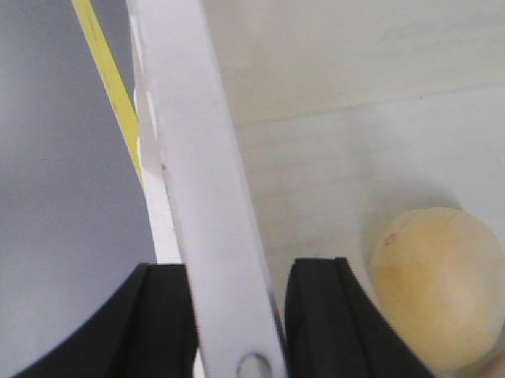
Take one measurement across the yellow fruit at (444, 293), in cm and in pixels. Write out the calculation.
True size: about 8.5 cm
Opposite edges: (423, 209), (463, 366)
Apparent size = sqrt((463 - 423)^2 + (366 - 209)^2) = 162 px
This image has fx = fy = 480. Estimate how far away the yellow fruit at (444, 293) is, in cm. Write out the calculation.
Depth = focal length * true size / apparent size = 480 * 8.5 / 162 = 25.2 cm
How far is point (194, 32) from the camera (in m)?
0.11
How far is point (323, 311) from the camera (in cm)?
8.6
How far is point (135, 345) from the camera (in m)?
0.08
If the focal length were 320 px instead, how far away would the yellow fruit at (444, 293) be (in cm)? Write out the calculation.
Depth = focal length * true size / apparent size = 320 * 8.5 / 162 = 16.8 cm
